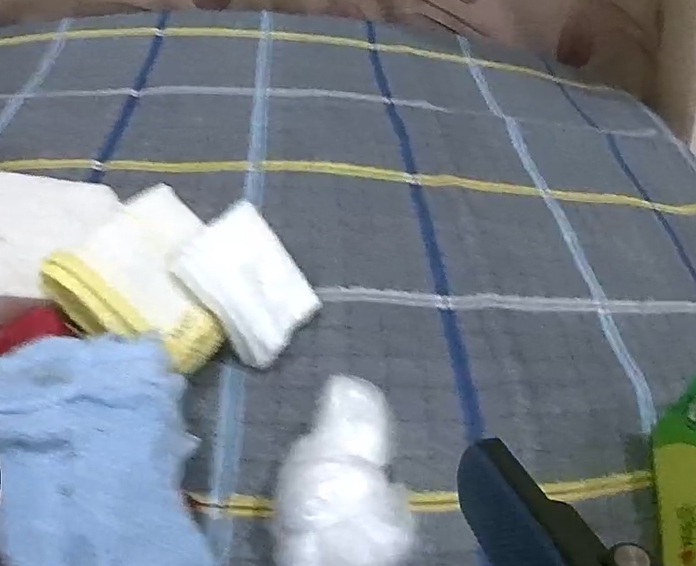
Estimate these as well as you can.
the small folded white cloth at (246,282)/the blue towel at (100,499) farther from lens:
small folded white cloth
the spot at pixel (681,242) vs the white plastic wad at (344,522) nearer:
white plastic wad at (344,522)
range the blue towel at (100,499) to the small folded white cloth at (246,282) (centimeters):
11.4
